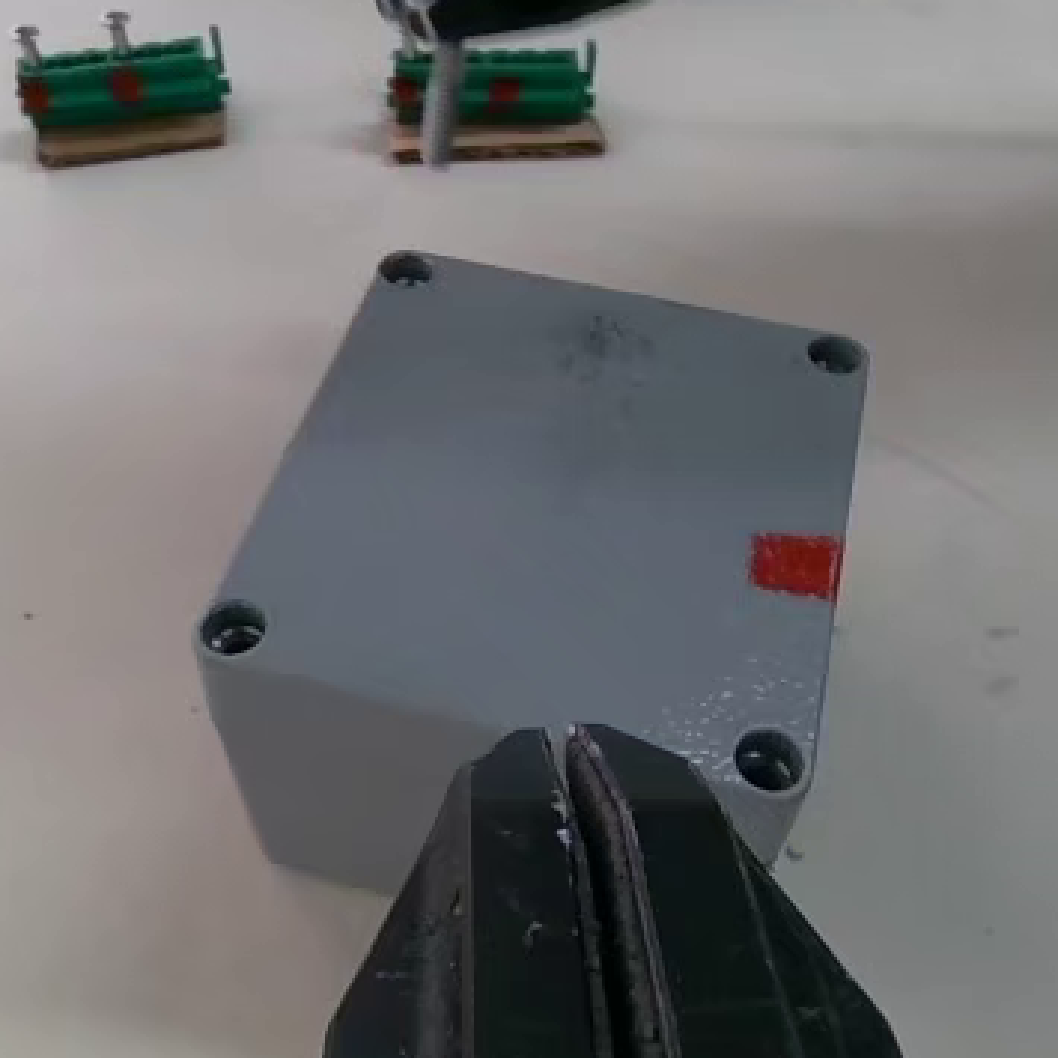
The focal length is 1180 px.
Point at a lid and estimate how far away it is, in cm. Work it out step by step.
Pixel: (567, 496)
Edges: (286, 454), (835, 570)
Size in pixels = √((835 - 286)² + (570 - 454)²) = 561 px
True size ≈ 6.9 cm
Distance from the camera = focal length · true size / size in pixels = 1180 · 6.9 / 561 = 14.5 cm
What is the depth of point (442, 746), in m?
0.132
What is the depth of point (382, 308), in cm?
16.5
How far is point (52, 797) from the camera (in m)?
0.183
